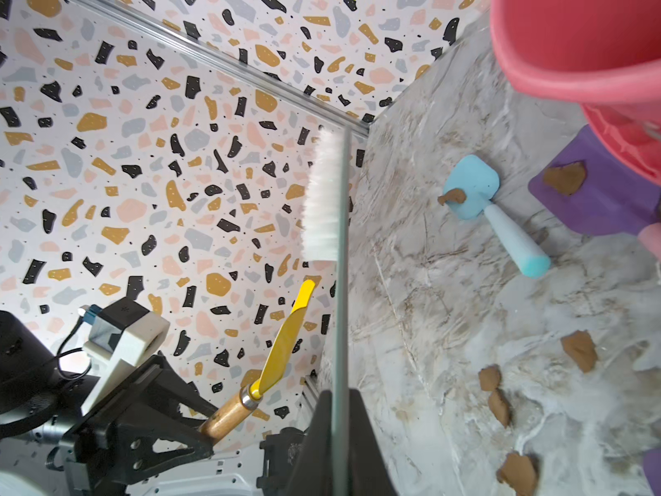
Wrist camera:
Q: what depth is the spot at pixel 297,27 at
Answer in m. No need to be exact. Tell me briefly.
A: Roughly 0.61 m from the viewpoint.
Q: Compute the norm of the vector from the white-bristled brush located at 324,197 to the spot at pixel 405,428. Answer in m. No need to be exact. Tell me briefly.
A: My estimate is 0.39 m.
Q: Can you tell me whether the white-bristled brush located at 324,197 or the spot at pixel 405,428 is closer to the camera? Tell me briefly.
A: The nearer one is the white-bristled brush located at 324,197.
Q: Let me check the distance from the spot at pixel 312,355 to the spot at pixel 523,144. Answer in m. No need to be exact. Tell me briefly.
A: Best guess: 0.70 m.
